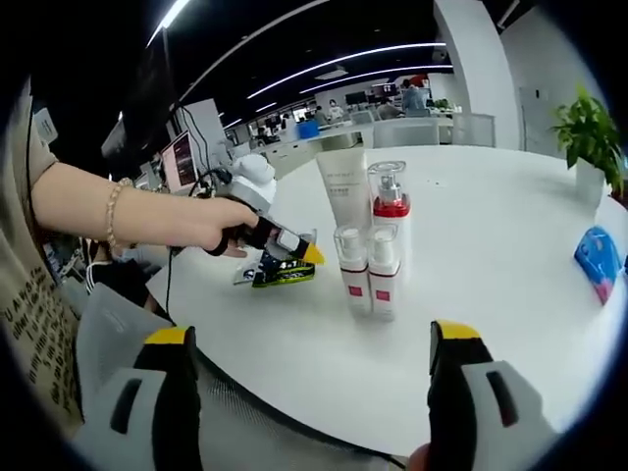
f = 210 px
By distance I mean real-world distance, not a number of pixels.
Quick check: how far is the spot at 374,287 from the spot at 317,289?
12.3 cm
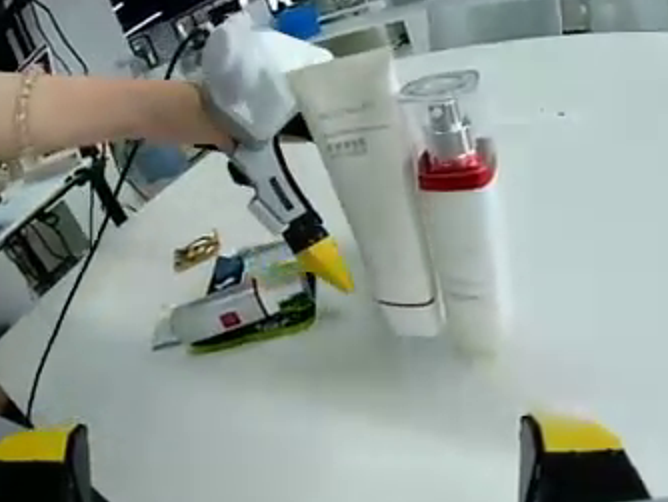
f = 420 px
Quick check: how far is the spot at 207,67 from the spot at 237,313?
19.6 cm
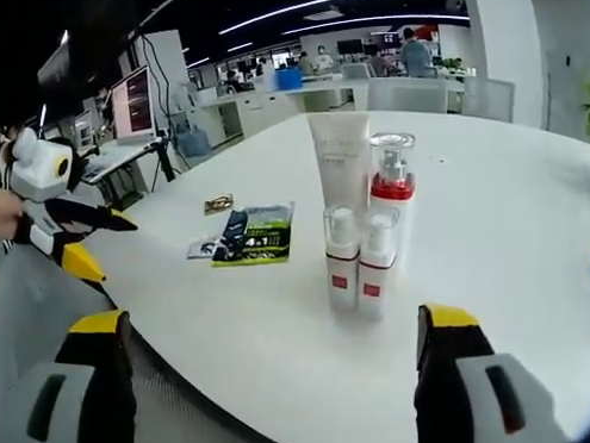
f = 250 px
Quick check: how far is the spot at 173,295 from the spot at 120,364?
26.9 cm
